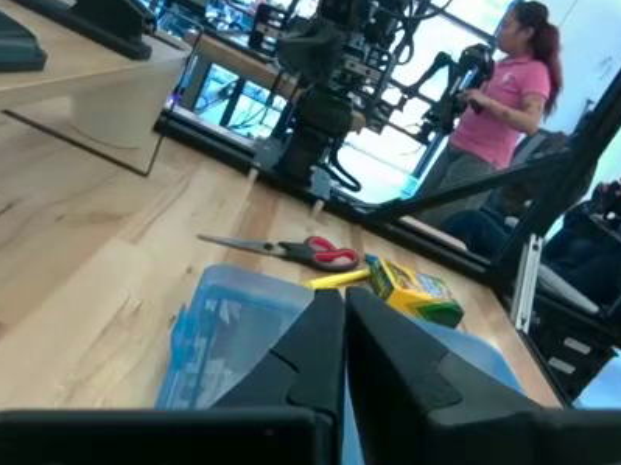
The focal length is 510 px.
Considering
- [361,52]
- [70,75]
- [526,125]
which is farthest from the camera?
[526,125]

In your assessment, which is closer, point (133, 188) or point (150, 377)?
point (150, 377)

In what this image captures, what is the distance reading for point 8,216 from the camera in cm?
39.6

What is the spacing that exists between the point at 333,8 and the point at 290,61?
0.338ft

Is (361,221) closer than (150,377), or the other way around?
(150,377)

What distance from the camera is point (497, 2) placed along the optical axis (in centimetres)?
361.8

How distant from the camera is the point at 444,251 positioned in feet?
2.648

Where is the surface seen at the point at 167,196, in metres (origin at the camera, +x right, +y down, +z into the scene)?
(-0.161, -0.040, 0.562)

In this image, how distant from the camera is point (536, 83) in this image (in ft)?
6.815

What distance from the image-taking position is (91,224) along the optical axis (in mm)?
441

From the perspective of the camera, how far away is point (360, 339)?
0.087m

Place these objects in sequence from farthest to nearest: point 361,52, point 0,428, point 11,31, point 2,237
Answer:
1. point 361,52
2. point 2,237
3. point 11,31
4. point 0,428

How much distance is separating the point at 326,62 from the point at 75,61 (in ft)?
0.980

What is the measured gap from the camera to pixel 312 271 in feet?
1.874

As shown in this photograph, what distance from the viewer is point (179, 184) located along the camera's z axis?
0.608 meters

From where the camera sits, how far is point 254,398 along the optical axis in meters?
0.061

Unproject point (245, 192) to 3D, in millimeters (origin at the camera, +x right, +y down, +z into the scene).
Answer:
(-89, -55, 682)

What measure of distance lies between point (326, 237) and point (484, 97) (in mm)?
1737

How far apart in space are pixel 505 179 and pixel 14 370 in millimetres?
687

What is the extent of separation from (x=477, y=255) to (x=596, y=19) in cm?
352.9

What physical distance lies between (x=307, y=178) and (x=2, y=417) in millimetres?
731

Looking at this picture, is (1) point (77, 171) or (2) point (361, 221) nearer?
(1) point (77, 171)

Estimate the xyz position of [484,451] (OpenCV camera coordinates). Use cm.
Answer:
(1.5, 1.9, 4.5)
